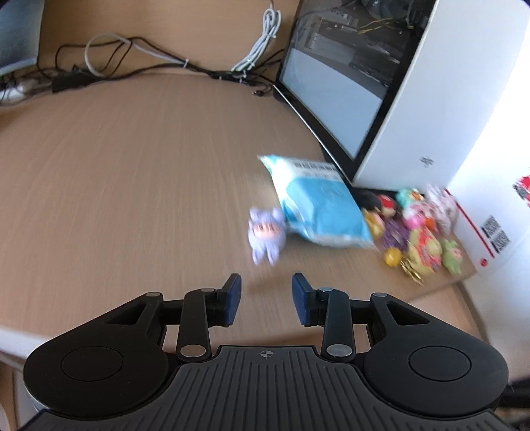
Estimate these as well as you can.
Q1. Work out how far the desk seen at [132, 166] is from the camera's viewpoint. Report lengths in centimetres. A rough figure will do. Answer "None" if you can't see it.
A1. 24 centimeters.

Q2. Does this frame include the lilac plush toy? Write 1 for yes and 0 for no.
A2. 1

